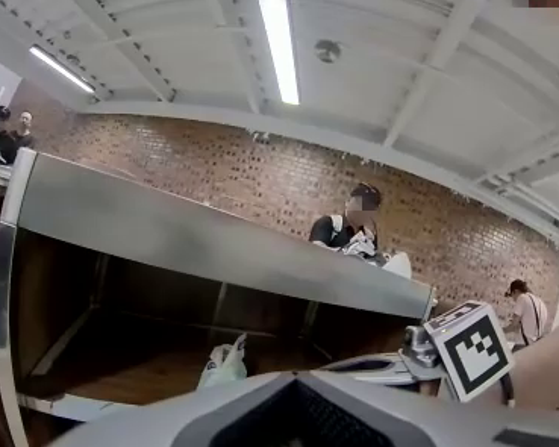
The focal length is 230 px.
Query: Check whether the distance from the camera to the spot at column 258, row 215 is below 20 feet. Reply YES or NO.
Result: YES
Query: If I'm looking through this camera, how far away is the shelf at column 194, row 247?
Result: 0.8 feet
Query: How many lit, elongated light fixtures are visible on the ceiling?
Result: Two lit, elongated light fixtures are visible on the ceiling.
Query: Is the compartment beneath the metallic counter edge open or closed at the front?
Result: The compartment is open at the front.
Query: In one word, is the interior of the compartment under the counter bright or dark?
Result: Dark
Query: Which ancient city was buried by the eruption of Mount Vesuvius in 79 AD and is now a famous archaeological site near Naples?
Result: The ancient city was Pompeii.
